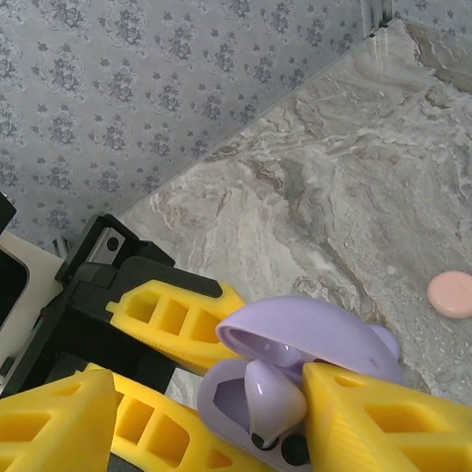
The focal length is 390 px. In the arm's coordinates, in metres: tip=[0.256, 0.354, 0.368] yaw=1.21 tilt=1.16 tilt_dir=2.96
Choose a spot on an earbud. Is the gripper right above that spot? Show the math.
Earbud: at (276, 401)
Going straight down, the gripper lands at: (225, 398)
Error right in the image ~ 0.016 m
Error up in the image ~ -0.006 m
Image right, in the arm's axes = (cos(yaw), sin(yaw)) = (cos(1.21), sin(1.21)) = (0.353, 0.936)
Image up, in the arm's axes = (-sin(yaw), cos(yaw)) = (-0.936, 0.353)
Move = error right * image right + error up * image up = 0.016 * (0.353, 0.936) + (-0.006) * (-0.936, 0.353) = (0.011, 0.013) m
Goal = tip + move = (0.256, 0.354) + (0.011, 0.013) = (0.267, 0.367) m
Distance to move = sqrt(0.011**2 + 0.013**2) = 0.017 m
Lined up (within 0.02 m)? 0.017 < 0.02, so yes
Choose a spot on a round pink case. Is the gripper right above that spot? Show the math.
Round pink case: at (454, 294)
Going straight down, the gripper lands at: (225, 398)
Error right in the image ~ 0.139 m
Error up in the image ~ 0.162 m
Image right, in the arm's axes = (cos(yaw), sin(yaw)) = (cos(1.21), sin(1.21)) = (0.353, 0.936)
Image up, in the arm's axes = (-sin(yaw), cos(yaw)) = (-0.936, 0.353)
Move = error right * image right + error up * image up = 0.139 * (0.353, 0.936) + 0.162 * (-0.936, 0.353) = (-0.103, 0.187) m
Goal = tip + move = (0.256, 0.354) + (-0.103, 0.187) = (0.153, 0.541) m
Distance to move = sqrt((-0.103)**2 + 0.187**2) = 0.213 m
Lined up (within 0.02 m)? 0.213 >= 0.02, so no
